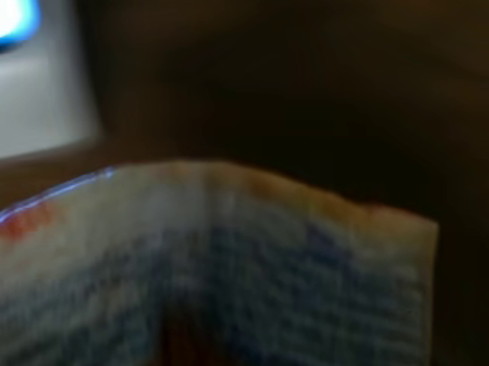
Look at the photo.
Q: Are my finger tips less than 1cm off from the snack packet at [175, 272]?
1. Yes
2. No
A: 2.
